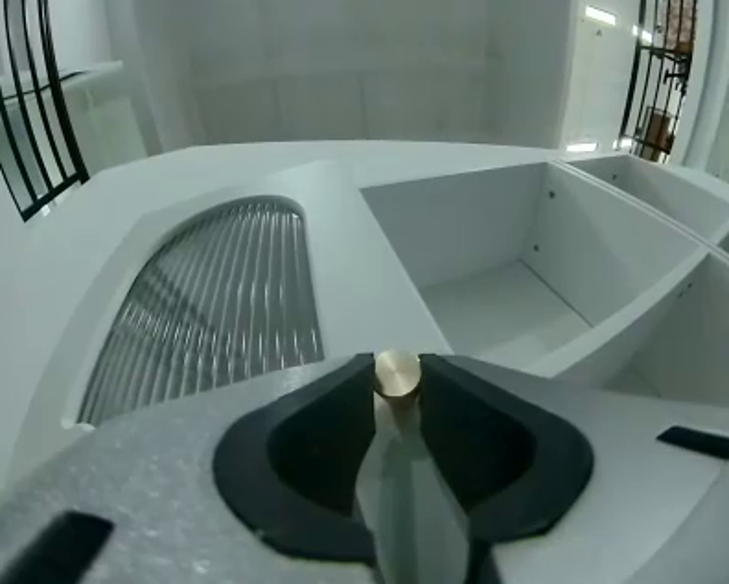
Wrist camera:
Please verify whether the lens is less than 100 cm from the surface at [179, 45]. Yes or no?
no
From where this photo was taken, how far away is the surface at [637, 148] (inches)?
99.7
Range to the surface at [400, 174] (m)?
1.014
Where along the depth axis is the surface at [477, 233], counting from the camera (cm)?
48.6
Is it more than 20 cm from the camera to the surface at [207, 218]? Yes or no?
yes
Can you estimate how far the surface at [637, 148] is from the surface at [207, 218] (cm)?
502.7
